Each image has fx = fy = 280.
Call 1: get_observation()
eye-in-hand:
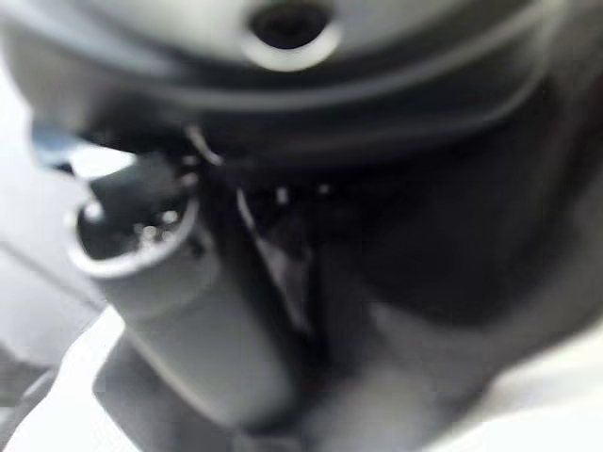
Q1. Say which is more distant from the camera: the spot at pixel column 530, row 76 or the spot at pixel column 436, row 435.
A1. spot at pixel column 436, row 435

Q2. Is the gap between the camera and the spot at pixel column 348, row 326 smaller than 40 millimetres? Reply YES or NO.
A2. NO

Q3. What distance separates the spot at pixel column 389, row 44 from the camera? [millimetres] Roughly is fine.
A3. 50

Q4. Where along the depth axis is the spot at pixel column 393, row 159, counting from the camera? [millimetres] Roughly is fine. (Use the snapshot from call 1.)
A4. 77

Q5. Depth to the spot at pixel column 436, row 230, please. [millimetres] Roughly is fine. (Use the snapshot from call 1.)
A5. 74

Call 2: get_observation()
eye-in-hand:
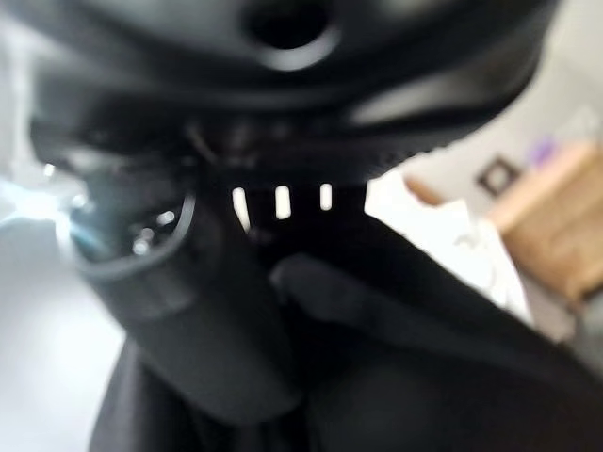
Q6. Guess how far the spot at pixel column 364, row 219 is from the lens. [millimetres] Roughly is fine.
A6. 128

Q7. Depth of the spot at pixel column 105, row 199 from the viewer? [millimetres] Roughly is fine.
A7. 62

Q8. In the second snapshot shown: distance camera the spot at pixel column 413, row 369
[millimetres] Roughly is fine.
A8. 86

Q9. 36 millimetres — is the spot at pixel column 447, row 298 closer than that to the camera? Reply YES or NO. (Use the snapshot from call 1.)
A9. NO

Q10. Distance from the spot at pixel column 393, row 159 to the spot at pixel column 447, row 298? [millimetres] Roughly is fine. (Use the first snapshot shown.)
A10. 43

